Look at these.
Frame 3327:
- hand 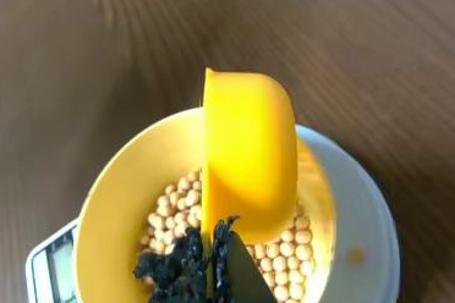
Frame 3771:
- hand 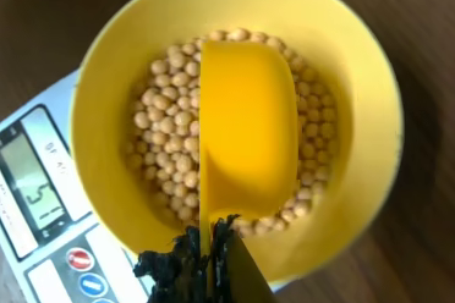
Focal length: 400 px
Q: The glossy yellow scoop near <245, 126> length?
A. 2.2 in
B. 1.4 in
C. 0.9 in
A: A. 2.2 in
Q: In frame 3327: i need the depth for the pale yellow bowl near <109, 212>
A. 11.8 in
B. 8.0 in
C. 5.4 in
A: B. 8.0 in
